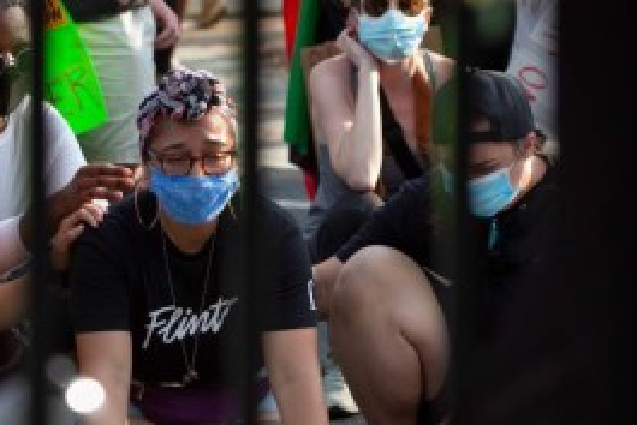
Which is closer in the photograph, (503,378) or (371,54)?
(503,378)

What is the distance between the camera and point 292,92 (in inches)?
478

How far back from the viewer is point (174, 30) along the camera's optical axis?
13.2 m

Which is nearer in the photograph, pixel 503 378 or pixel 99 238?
pixel 503 378

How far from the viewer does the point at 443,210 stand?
909 cm

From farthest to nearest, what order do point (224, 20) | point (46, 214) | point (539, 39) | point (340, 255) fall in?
point (224, 20) > point (340, 255) > point (539, 39) > point (46, 214)

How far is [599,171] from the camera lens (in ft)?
12.2

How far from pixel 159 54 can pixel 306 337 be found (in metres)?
5.04

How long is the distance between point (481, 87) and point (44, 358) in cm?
546

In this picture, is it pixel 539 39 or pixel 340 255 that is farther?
pixel 340 255

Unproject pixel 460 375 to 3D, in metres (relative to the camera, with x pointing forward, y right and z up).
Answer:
(3.57, 0.10, -0.12)

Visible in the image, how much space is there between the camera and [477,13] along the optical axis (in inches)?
137

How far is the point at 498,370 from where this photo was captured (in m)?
3.75

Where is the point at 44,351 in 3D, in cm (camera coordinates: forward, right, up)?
(344, -19, -10)

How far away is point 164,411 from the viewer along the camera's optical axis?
9684 millimetres

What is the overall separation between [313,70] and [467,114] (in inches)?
306

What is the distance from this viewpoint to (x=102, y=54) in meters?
12.0

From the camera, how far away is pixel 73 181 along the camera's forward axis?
992 centimetres

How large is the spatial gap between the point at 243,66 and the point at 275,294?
18.9 ft

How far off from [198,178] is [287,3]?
11.6 ft

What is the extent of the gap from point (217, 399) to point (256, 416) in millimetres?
6100

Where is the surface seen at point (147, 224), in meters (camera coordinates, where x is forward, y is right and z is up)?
(9.58, -0.33, -0.02)

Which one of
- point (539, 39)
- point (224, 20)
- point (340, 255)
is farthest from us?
point (224, 20)
